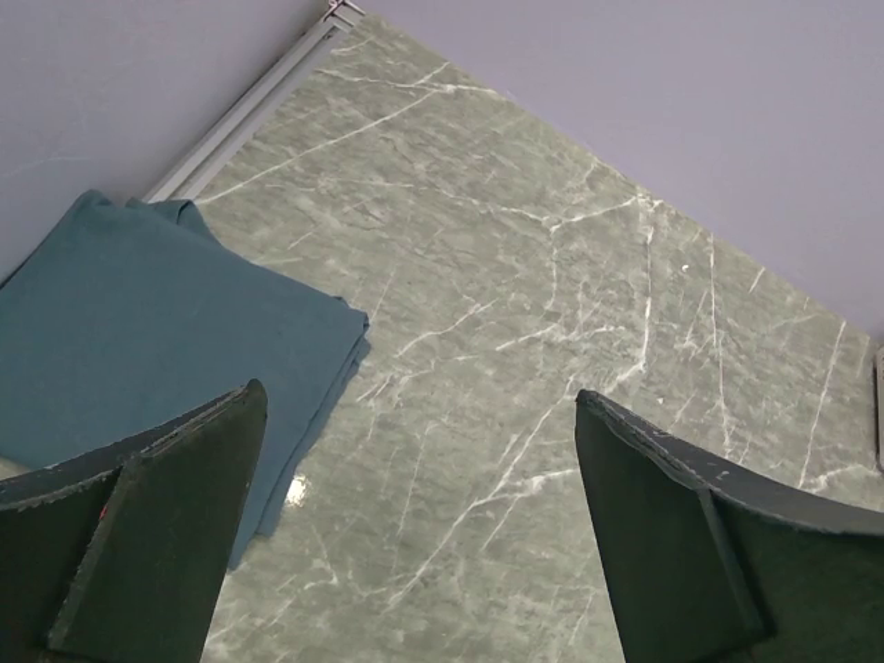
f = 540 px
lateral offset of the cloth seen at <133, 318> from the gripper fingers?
22.7 centimetres left to line up with the cloth seen at <133, 318>.
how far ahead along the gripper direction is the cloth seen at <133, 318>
Around 18.1 centimetres forward.
